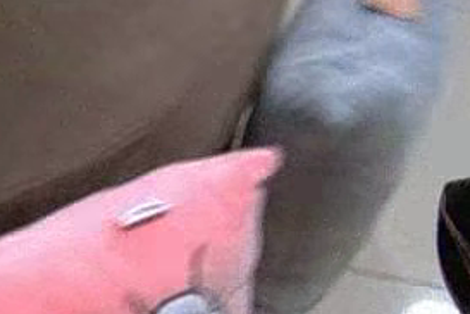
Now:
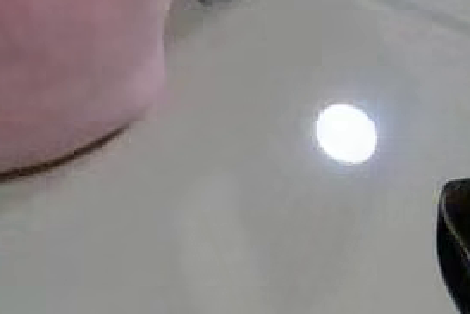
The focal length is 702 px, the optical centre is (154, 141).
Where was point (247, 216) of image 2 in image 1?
out of view
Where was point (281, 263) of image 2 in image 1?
out of view
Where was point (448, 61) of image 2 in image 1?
out of view
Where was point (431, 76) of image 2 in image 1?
out of view
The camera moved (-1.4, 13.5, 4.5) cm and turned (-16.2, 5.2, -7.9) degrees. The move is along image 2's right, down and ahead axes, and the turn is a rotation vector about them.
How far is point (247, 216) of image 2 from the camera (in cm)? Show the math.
Same point in image 1: out of view, so can't triangulate
Depth ≈ 64.7 cm
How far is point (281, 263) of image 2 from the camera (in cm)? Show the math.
Same point in image 1: out of view, so can't triangulate
Depth ≈ 63.6 cm
